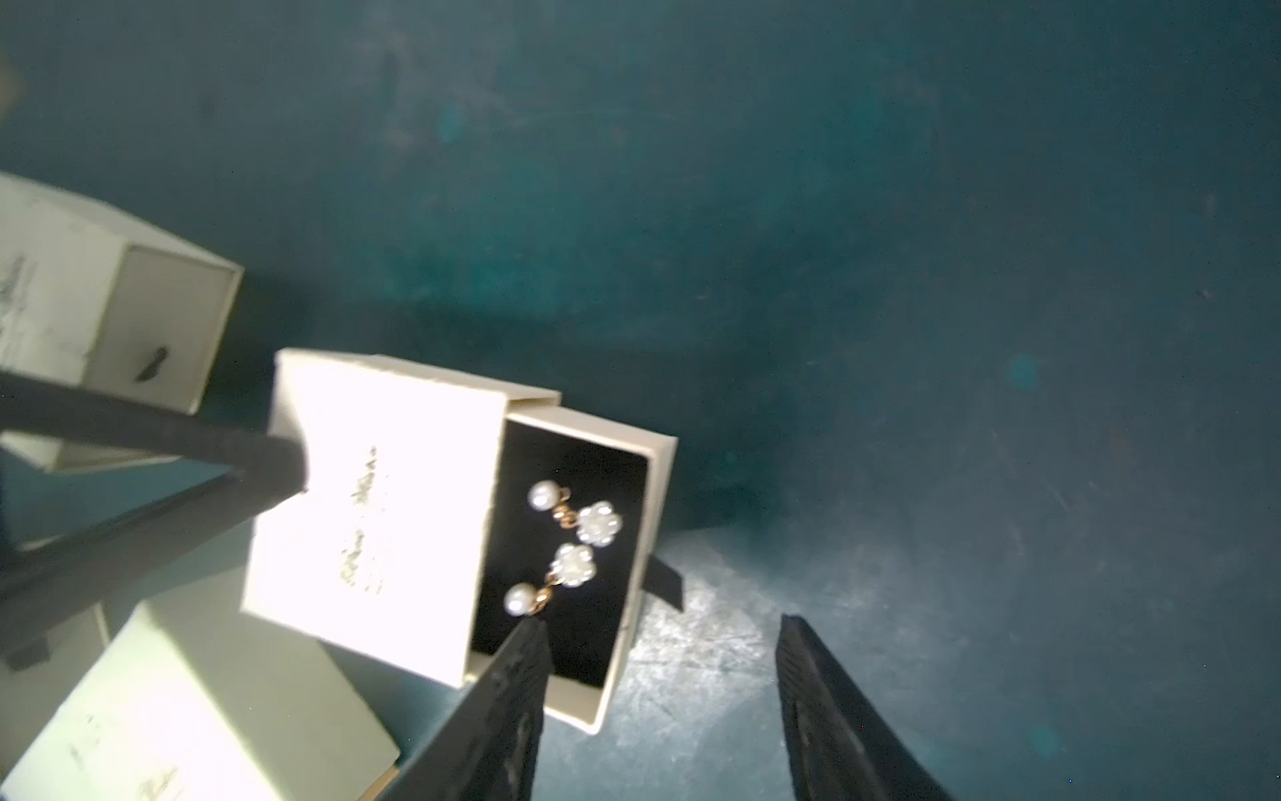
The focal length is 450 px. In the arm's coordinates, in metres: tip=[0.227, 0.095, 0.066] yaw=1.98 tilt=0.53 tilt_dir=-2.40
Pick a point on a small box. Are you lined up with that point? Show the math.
Small box: pixel (215, 707)
Where the gripper would land: (677, 561)
Gap right in the picture ≈ -0.144 m
Gap up in the picture ≈ -0.042 m
Picture right, in the arm's axes = (cos(yaw), sin(yaw)) = (cos(1.98), sin(1.98)) = (-0.398, 0.917)
Picture up, in the arm's axes = (-sin(yaw), cos(yaw)) = (-0.917, -0.398)
Move = gap right * picture right + gap up * picture up = -0.144 * (-0.398, 0.917) + (-0.042) * (-0.917, -0.398) = (0.096, -0.115) m
Target = tip + move = (0.227, 0.095) + (0.096, -0.115) = (0.323, -0.020) m
Length of the move = sqrt(0.096^2 + (-0.115)^2) = 0.150 m
Lined up (within 0.02 m)? 0.150 >= 0.02, so no
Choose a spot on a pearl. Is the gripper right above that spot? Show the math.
Pearl: pixel (544, 493)
Where the gripper would land: (677, 561)
Gap right in the picture ≈ -0.040 m
Gap up in the picture ≈ 0.023 m
Picture right, in the arm's axes = (cos(yaw), sin(yaw)) = (cos(1.98), sin(1.98)) = (-0.398, 0.917)
Picture up, in the arm's axes = (-sin(yaw), cos(yaw)) = (-0.917, -0.398)
Move = gap right * picture right + gap up * picture up = -0.040 * (-0.398, 0.917) + 0.023 * (-0.917, -0.398) = (-0.005, -0.046) m
Target = tip + move = (0.227, 0.095) + (-0.005, -0.046) = (0.222, 0.049) m
Length of the move = sqrt((-0.005)^2 + (-0.046)^2) = 0.046 m
Lined up (within 0.02 m)? 0.046 >= 0.02, so no
